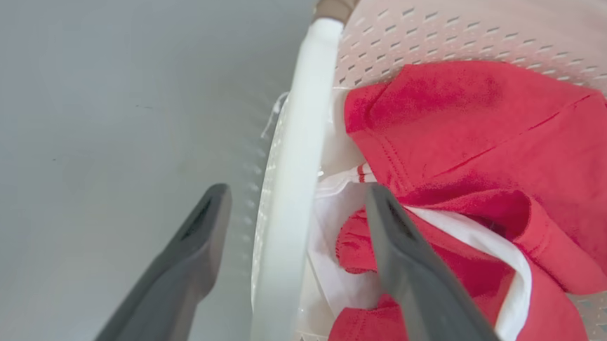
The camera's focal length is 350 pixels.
- What distance separates point (66, 82) from the camera (meters)? Answer in JSON.
- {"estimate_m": 0.190}
- How far does the camera sit from point (1, 243) (meters)? Answer in JSON.
- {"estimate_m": 0.180}
- What depth would a depth sensor at the camera report for point (86, 219) (meters)? Answer in JSON.
- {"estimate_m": 0.195}
